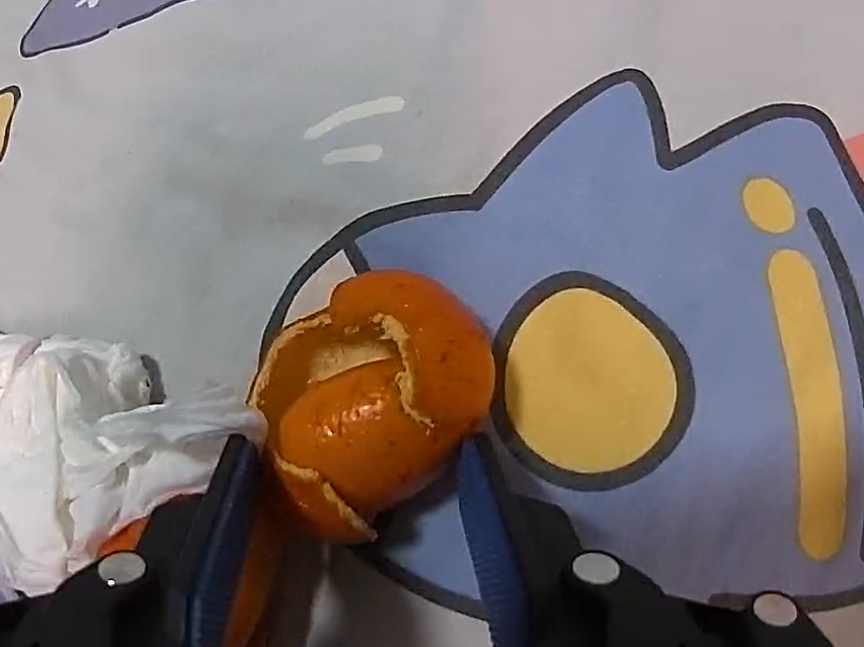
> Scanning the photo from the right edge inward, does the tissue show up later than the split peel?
Yes.
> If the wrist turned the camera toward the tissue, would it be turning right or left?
Left.
